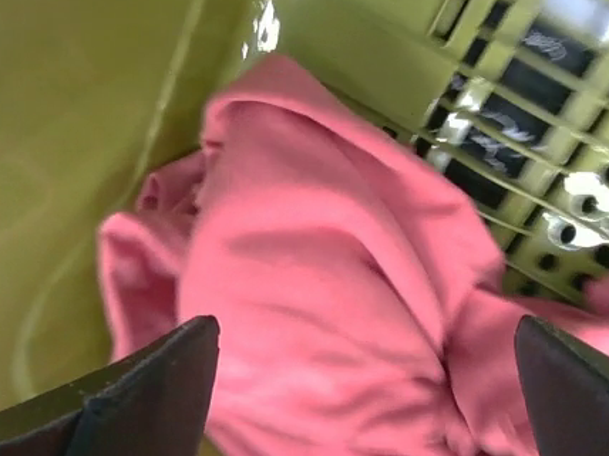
L/R offset to the pink cloth at (345,266) (mm; positive means left): 7
the pink cloth at (345,266) distance to camera (mm): 200
